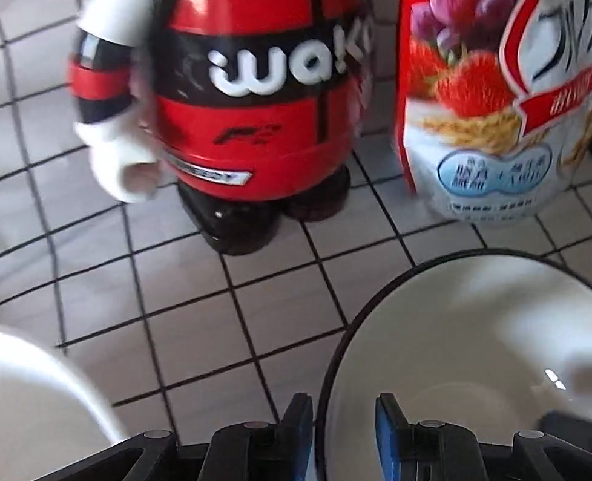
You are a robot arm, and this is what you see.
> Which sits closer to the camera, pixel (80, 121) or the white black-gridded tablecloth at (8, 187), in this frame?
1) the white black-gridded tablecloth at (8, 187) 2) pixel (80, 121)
2
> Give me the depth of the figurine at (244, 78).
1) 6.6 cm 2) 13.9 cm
2
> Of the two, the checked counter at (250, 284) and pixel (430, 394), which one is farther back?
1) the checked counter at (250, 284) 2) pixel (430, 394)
1
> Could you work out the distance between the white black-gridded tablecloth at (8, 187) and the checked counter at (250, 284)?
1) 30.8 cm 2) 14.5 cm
2
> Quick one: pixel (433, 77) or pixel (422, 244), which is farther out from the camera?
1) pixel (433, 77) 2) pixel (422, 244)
2
